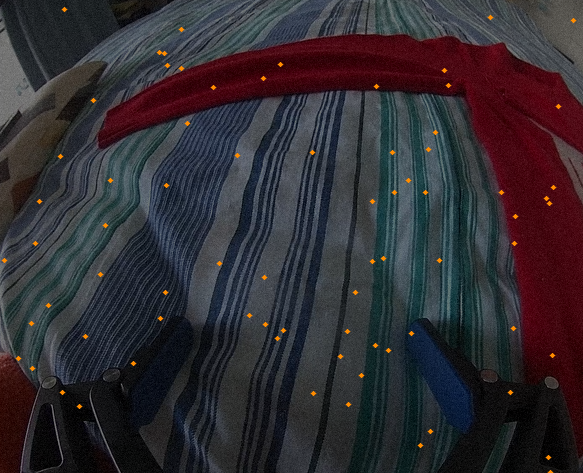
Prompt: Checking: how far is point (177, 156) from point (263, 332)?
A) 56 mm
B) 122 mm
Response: B) 122 mm

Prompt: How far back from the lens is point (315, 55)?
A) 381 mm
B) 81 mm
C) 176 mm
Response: C) 176 mm

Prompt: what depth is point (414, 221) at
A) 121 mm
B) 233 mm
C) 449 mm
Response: A) 121 mm

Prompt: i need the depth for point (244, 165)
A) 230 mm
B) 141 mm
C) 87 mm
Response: B) 141 mm

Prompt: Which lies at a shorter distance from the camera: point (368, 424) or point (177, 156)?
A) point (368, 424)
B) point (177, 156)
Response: A) point (368, 424)

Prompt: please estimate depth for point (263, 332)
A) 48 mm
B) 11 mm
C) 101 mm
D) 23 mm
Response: C) 101 mm

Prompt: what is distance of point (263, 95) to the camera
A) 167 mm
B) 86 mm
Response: A) 167 mm

